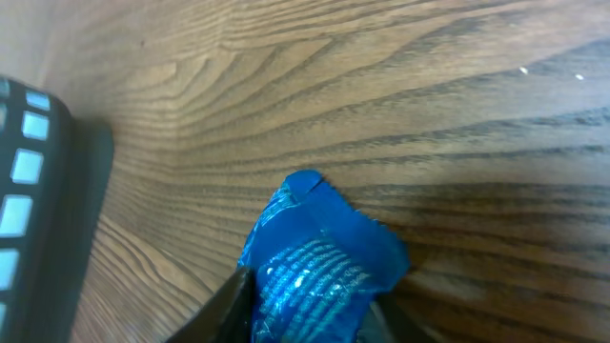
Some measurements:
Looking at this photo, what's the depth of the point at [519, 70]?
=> Depth: 3.5 inches.
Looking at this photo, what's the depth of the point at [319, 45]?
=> Depth: 5.4 inches.
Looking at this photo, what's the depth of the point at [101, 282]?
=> Depth: 9.1 inches.
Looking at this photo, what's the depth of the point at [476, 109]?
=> Depth: 3.7 inches.
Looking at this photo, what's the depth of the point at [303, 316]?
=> Depth: 3.0 inches.
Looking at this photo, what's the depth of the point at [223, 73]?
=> Depth: 7.1 inches.
